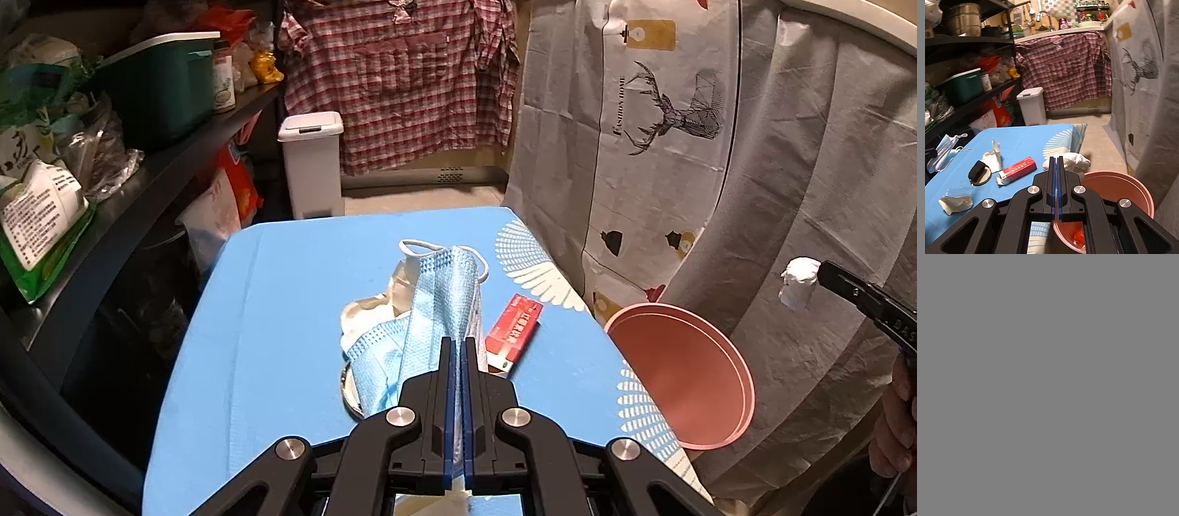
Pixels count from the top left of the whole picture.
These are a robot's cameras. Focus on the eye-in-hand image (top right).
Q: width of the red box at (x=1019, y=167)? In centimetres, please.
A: Approx. 4.2 centimetres.
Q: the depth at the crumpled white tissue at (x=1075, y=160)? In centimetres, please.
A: Approx. 13.7 centimetres.
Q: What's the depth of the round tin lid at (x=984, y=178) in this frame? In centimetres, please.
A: Approx. 37.5 centimetres.
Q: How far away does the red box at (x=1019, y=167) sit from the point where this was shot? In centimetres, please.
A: Approx. 37.9 centimetres.
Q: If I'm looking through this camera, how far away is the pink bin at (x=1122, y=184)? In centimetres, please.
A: Approx. 36.6 centimetres.
